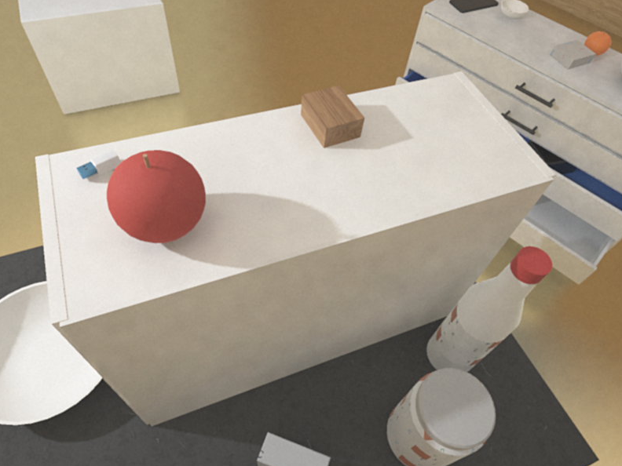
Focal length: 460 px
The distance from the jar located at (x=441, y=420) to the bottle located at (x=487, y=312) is 0.114 m.
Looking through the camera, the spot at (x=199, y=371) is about 0.436 m away.
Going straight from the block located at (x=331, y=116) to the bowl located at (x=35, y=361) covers 0.453 m.
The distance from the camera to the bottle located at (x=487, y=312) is 0.451 m.
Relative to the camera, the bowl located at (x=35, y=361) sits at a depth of 0.539 m.
